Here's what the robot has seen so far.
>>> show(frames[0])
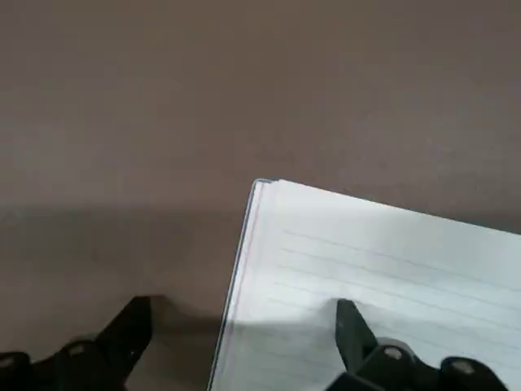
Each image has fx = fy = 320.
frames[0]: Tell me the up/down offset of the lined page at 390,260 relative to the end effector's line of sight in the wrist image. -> 2.5cm up
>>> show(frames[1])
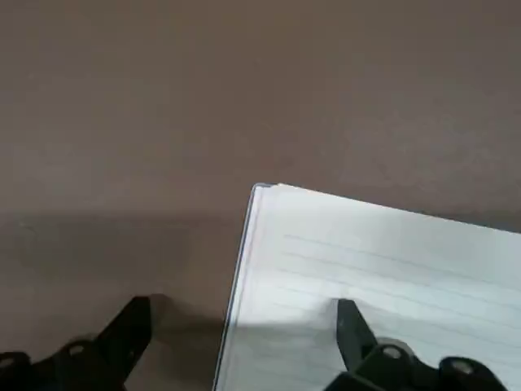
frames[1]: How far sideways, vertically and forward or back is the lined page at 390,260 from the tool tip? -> 6.6cm to the right, 2.5cm up, 1.1cm back
